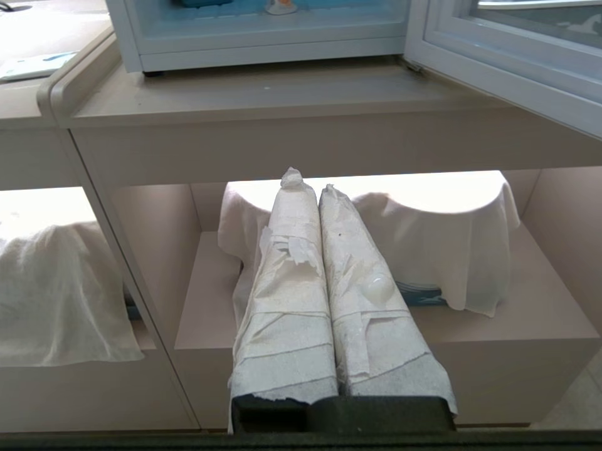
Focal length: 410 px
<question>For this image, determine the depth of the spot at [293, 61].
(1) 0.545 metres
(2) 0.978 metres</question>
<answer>1</answer>
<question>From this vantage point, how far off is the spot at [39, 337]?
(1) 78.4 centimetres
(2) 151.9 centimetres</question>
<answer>1</answer>
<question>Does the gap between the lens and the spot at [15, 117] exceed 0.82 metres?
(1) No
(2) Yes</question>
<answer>1</answer>
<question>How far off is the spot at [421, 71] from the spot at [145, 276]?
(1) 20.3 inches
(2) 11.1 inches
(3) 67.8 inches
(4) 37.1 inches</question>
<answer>1</answer>
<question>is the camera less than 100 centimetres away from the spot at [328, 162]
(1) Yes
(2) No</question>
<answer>1</answer>
